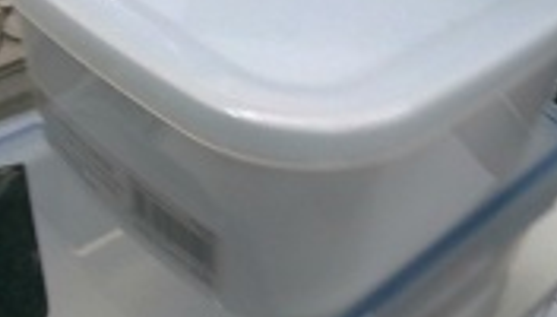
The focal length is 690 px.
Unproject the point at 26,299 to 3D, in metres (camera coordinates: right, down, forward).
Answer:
(-0.035, 0.019, 0.093)

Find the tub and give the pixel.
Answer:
(299, 61)

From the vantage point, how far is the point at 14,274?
0.09 meters

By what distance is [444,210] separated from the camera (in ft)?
0.59

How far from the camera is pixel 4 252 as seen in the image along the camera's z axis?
88mm

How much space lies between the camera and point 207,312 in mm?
162

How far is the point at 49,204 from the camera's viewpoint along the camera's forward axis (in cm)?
18.5

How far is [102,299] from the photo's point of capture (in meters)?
0.16

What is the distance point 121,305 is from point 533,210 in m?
0.13

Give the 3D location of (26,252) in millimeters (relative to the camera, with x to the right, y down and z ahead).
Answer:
(-34, 13, 94)

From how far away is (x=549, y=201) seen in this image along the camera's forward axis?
0.22 meters

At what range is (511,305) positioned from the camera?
259 mm
